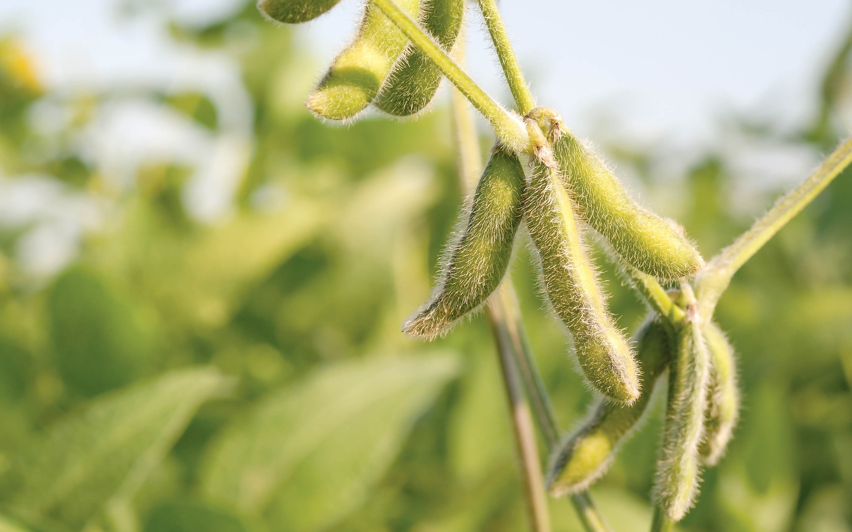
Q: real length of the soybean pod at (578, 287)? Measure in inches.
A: 1.9 inches
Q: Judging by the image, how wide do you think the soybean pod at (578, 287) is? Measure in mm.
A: 8 millimeters
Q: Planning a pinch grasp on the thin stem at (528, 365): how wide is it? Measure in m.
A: 0.003 meters
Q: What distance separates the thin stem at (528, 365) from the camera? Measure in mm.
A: 257 millimeters
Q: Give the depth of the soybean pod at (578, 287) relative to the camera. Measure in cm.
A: 20.6 centimeters
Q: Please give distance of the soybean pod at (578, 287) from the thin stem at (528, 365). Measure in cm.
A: 5.4 centimeters
